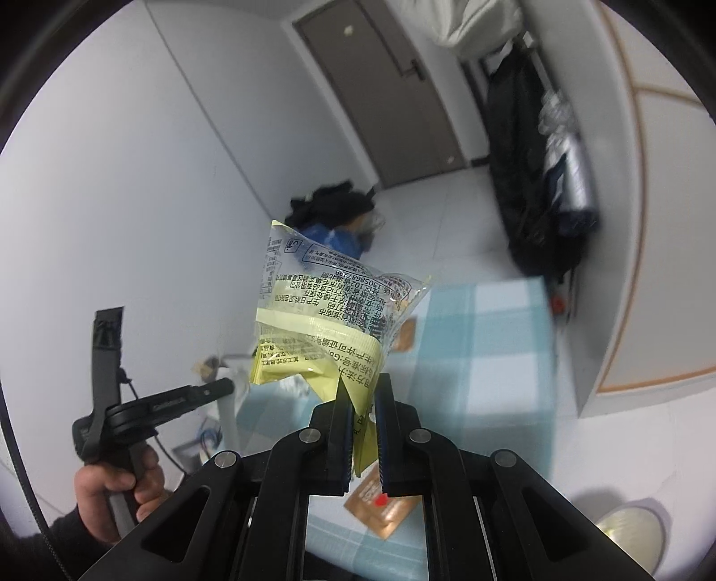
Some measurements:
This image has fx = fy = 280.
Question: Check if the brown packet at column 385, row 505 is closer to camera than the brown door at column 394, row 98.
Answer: yes

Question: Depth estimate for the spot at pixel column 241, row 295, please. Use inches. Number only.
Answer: 45.9

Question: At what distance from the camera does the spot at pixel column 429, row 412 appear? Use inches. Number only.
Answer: 10.8

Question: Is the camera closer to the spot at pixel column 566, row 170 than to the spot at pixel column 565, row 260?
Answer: yes

